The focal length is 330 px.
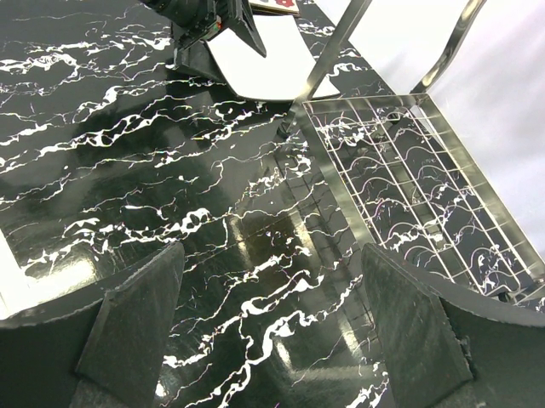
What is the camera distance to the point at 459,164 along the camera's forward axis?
59.8 cm

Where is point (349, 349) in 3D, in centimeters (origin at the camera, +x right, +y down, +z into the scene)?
(9.1, 17.6, 41.1)

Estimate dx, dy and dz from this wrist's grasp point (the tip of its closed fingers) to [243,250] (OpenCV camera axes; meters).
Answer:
(-0.040, 0.035, 0.273)

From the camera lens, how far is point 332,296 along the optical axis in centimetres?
43.6

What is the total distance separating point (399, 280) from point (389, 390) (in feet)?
1.23

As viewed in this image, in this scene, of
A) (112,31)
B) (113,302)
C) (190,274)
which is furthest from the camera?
(112,31)

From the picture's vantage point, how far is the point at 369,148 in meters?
0.59

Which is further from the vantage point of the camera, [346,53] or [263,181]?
[346,53]

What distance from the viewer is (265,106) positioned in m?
0.55

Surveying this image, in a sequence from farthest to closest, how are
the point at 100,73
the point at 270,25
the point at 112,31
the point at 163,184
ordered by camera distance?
the point at 270,25, the point at 112,31, the point at 100,73, the point at 163,184

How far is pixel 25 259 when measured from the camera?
13.20 inches

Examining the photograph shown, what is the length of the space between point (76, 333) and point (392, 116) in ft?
2.23

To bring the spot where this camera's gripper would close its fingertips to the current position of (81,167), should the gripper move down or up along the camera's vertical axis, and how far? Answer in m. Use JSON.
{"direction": "up", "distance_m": 0.068}

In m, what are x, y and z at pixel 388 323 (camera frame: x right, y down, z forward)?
(0.039, 0.040, 0.114)

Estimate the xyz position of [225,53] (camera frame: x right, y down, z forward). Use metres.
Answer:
(-0.083, -0.254, 0.545)

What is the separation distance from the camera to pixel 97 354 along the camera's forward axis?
7.7 centimetres

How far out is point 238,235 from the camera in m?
0.43

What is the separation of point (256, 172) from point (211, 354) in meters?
0.25

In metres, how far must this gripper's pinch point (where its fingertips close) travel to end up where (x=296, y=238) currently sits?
0.31

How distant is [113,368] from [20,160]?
15.67 inches

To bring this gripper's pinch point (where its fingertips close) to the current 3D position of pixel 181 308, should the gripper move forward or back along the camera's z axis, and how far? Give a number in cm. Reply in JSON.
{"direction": "forward", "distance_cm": 21.6}

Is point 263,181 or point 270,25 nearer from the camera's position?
point 263,181

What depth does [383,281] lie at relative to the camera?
0.12m

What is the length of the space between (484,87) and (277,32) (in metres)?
0.38

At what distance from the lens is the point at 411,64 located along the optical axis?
2.150ft

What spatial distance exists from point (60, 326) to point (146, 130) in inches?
16.99
